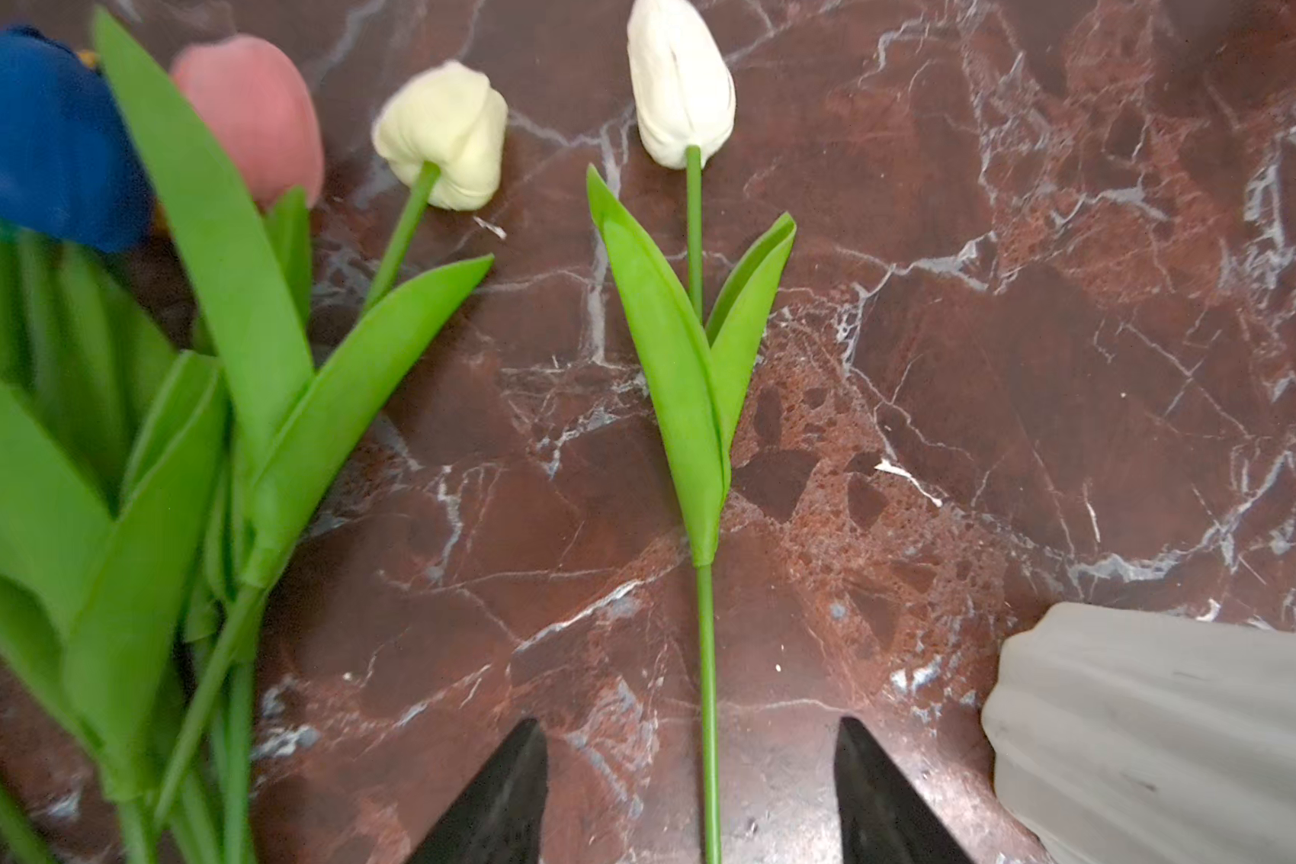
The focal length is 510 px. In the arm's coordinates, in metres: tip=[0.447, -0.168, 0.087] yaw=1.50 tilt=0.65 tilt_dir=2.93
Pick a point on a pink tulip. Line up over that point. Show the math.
Pink tulip: at (237, 78)
Spot straight below the gripper: (661, 668)
Gap right in the picture ~ -0.119 m
Gap up in the picture ~ 0.154 m
Picture right, in the arm's axes = (cos(yaw), sin(yaw)) = (cos(1.50), sin(1.50)) = (0.071, 0.997)
Picture up, in the arm's axes = (-sin(yaw), cos(yaw)) = (-0.997, 0.071)
Move = gap right * picture right + gap up * picture up = -0.119 * (0.071, 0.997) + 0.154 * (-0.997, 0.071) = (-0.162, -0.108) m
Target = tip + move = (0.447, -0.168) + (-0.162, -0.108) = (0.285, -0.276) m
Length of the move = sqrt((-0.162)**2 + (-0.108)**2) = 0.195 m
Already lined up (within 0.02 m)? 0.195 >= 0.02, so no
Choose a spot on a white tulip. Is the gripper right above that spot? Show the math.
White tulip: at (684, 93)
Spot straight below the gripper: (661, 668)
Gap right in the picture ~ 0.006 m
Gap up in the picture ~ 0.172 m
Picture right, in the arm's axes = (cos(yaw), sin(yaw)) = (cos(1.50), sin(1.50)) = (0.071, 0.997)
Picture up, in the arm's axes = (-sin(yaw), cos(yaw)) = (-0.997, 0.071)
Move = gap right * picture right + gap up * picture up = 0.006 * (0.071, 0.997) + 0.172 * (-0.997, 0.071) = (-0.171, 0.018) m
Target = tip + move = (0.447, -0.168) + (-0.171, 0.018) = (0.276, -0.150) m
Length of the move = sqrt((-0.171)**2 + 0.018**2) = 0.172 m
Lined up (within 0.02 m)? 0.172 >= 0.02, so no
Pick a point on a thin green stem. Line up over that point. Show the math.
Thin green stem: at (430, 173)
Spot straight below the gripper: (661, 668)
Gap right in the picture ~ -0.073 m
Gap up in the picture ~ 0.142 m
Picture right, in the arm's axes = (cos(yaw), sin(yaw)) = (cos(1.50), sin(1.50)) = (0.071, 0.997)
Picture up, in the arm's axes = (-sin(yaw), cos(yaw)) = (-0.997, 0.071)
Move = gap right * picture right + gap up * picture up = -0.073 * (0.071, 0.997) + 0.142 * (-0.997, 0.071) = (-0.147, -0.063) m
Target = tip + move = (0.447, -0.168) + (-0.147, -0.063) = (0.300, -0.231) m
Length of the move = sqrt((-0.147)**2 + (-0.063)**2) = 0.160 m
Already lined up (within 0.02 m)? 0.160 >= 0.02, so no
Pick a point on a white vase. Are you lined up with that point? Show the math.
White vase: at (1213, 757)
Spot straight below the gripper: (661, 668)
Gap right in the picture ~ 0.117 m
Gap up in the picture ~ -0.008 m
Picture right, in the arm's axes = (cos(yaw), sin(yaw)) = (cos(1.50), sin(1.50)) = (0.071, 0.997)
Picture up, in the arm's axes = (-sin(yaw), cos(yaw)) = (-0.997, 0.071)
Move = gap right * picture right + gap up * picture up = 0.117 * (0.071, 0.997) + (-0.008) * (-0.997, 0.071) = (0.016, 0.116) m
Target = tip + move = (0.447, -0.168) + (0.016, 0.116) = (0.463, -0.052) m
Length of the move = sqrt(0.016**2 + 0.116**2) = 0.117 m
Lined up (within 0.02 m)? 0.117 >= 0.02, so no
